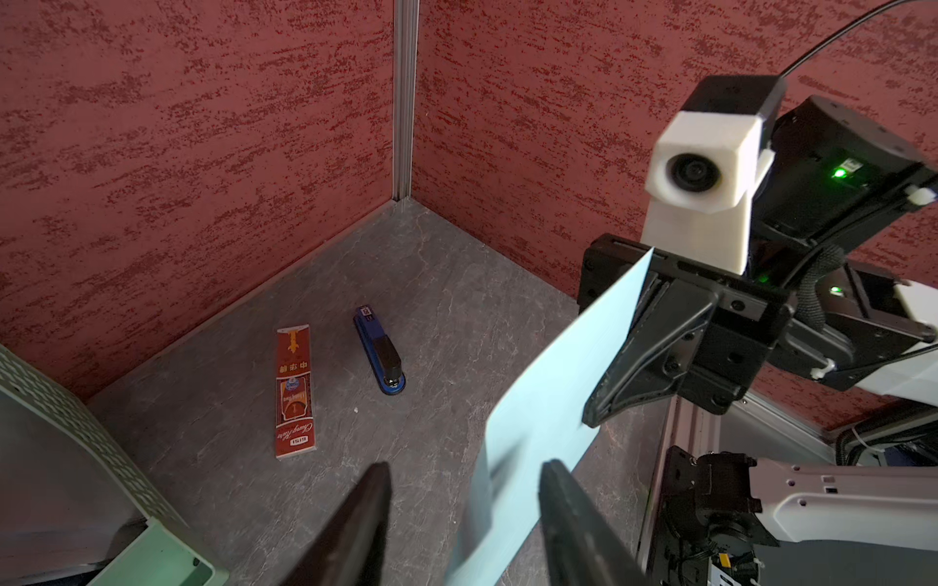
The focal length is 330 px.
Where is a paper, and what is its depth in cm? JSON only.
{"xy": [535, 430], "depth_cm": 11.4}
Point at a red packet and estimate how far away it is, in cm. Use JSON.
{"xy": [294, 440], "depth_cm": 44.7}
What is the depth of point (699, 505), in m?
0.40
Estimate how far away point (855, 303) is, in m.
0.21
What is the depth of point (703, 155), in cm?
12.9
